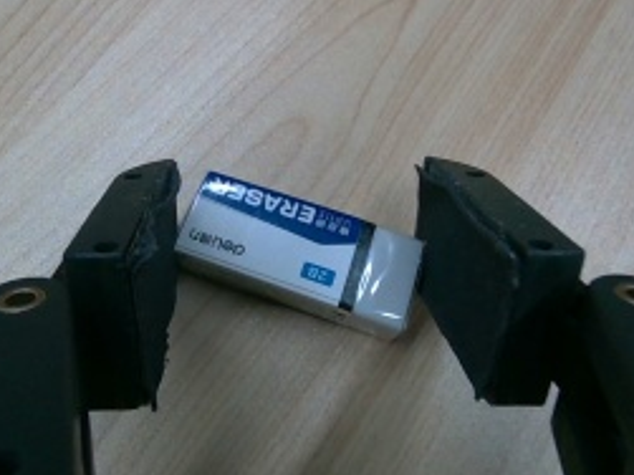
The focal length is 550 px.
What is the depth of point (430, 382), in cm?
10.0
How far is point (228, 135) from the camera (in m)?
0.121
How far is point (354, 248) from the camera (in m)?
0.092
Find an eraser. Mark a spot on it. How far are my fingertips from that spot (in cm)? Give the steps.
Where the fingertips would meet: at (287, 193), depth ≈ 10.8 cm
Eraser: at (301, 251), depth ≈ 9.2 cm
Forward = object depth − fingertip depth = 9.2 − 10.8 = -1.6 cm
Right of the fingertips ≈ 0.2 cm
Down from the fingertips ≈ 1.0 cm
Total distance = √(forward² + right² + down²) = √((-1.6)² + 0.2² + 1.0²) = 1.9 cm
